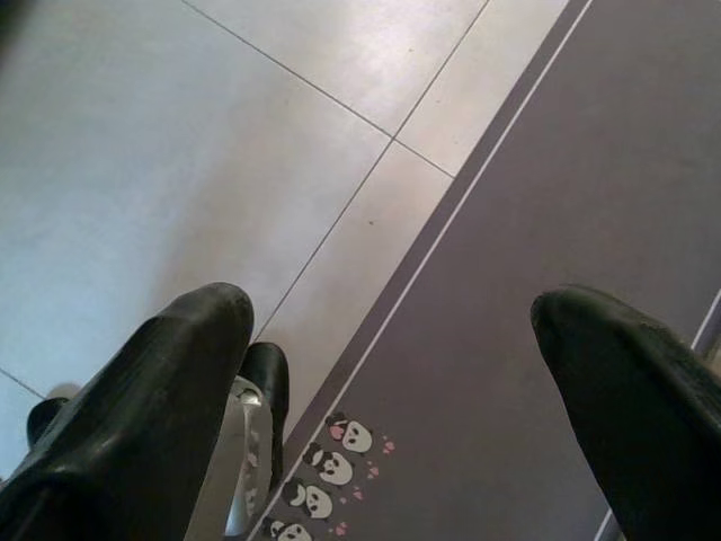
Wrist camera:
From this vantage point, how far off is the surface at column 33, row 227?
About 628 mm.

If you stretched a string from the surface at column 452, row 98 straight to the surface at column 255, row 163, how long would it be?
About 312 mm.

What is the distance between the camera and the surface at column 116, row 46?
About 661 mm.

